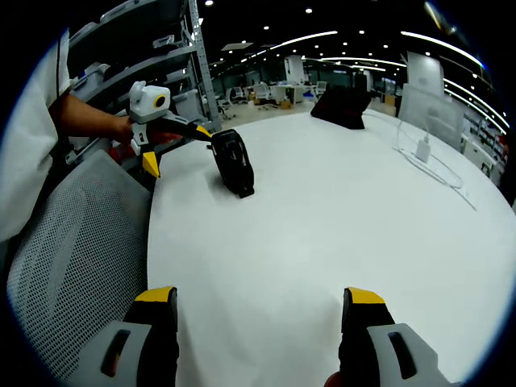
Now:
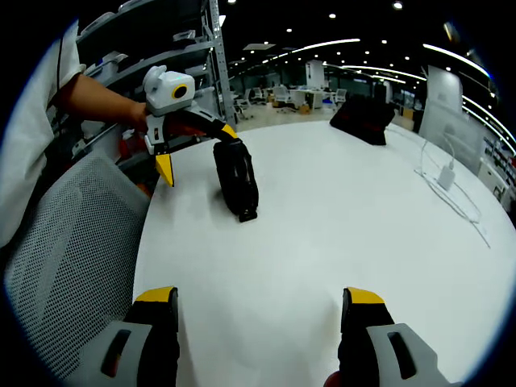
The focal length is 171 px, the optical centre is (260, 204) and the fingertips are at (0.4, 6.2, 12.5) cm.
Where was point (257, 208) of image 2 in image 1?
[253, 186]
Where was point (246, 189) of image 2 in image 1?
[242, 170]
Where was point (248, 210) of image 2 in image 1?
[246, 187]
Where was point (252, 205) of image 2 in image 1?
[249, 183]
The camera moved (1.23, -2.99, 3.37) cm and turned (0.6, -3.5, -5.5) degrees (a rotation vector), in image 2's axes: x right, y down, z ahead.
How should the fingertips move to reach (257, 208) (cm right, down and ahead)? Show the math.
In image 1: (253, 186)
Lens distortion: small
Corrected for the turn = (253, 186) rotated by (-0.6, 3.5, 5.5) degrees = (265, 188)
Parallax in y = 188 − 208 = -20 px
Pixels from centre = 188 − 204 = -16 px
Depth = (focal length × move down − pixels from centre × move ahead) / parallax = (171 × (-2.99) − (-16) × 3.37) / (-20) = (-511.29 − (-53.92)) / (-20) = -457.37 / (-20) = 22.9 cm
Right of the camera = (x − centre x) × depth / focal length = (257 − 260) × 22.9 / 171 = -0.4 cm
Down from the camera = (y − centre y) × depth / focal length = (208 − 204) × 22.9 / 171 = 0.5 cm
From the fingertips = (right, down, depth) − fingertips = (-0.4, 0.5, 22.9) − (0.4, 6.2, 12.5) = (-0.8, -5.7, 10.4) cm
Would the fingertips close on that exact spot? no
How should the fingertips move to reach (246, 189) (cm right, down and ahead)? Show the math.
In image 1: (242, 170)
Lens distortion: small
Corrected for the turn = (242, 170) rotated by (-0.6, 3.5, 5.5) degrees = (256, 171)
Parallax in y = 171 − 189 = -18 px
Pixels from centre = 171 − 204 = -33 px
Depth = (focal length × move down − pixels from centre × move ahead) / parallax = (171 × (-2.99) − (-33) × 3.37) / (-18) = (-511.29 − (-111.21)) / (-18) = -400.08 / (-18) = 22.2 cm
Right of the camera = (x − centre x) × depth / focal length = (246 − 260) × 22.2 / 171 = -1.8 cm
Down from the camera = (y − centre y) × depth / focal length = (189 − 204) × 22.2 / 171 = -1.9 cm
From the fingertips = (right, down, depth) − fingertips = (-1.8, -1.9, 22.2) − (0.4, 6.2, 12.5) = (-2.2, -8.1, 9.7) cm
Would the fingertips close on that exact spot? no
